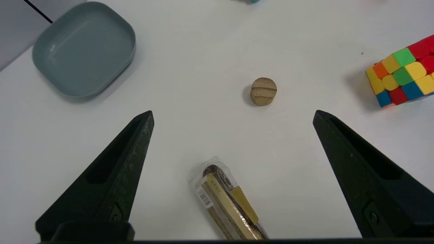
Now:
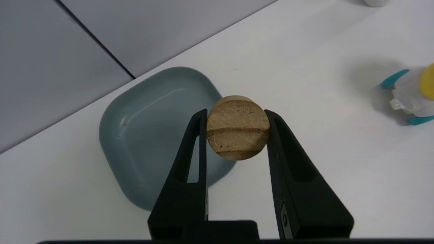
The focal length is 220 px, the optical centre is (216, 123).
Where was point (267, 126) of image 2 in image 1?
on the gripper
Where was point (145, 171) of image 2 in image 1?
[76, 80]
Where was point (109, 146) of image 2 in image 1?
[43, 66]
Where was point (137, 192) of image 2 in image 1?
[71, 92]
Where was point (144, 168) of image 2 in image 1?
[75, 78]
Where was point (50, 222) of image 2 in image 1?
[11, 136]
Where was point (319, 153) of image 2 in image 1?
[199, 38]
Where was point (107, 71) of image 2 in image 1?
[28, 13]
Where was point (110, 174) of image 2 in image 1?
[51, 91]
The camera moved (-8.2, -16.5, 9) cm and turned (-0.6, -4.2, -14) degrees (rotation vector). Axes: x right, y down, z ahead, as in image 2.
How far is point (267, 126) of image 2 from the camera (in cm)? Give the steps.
Match in image 1: it moves with the camera, so can't triangulate
Depth by eye ≈ 10.6 cm
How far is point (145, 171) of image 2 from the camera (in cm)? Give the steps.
Match in image 1: (76, 80)
Lens distortion: small
With the camera's turn undone = (76, 80) rotated by (0.6, 4.2, 14) degrees = (111, 50)
Parallax in y = 50 - 171 = -121 px
Pixels from centre = 50 - 123 = -73 px
Depth = (focal length · move down - pixels from centre · move ahead) / parallax = (220 · (-16.5) - (-73) · 9) / (-121) = (-3630 - (-657)) / (-121) = -2973 / (-121) = 24.6 cm
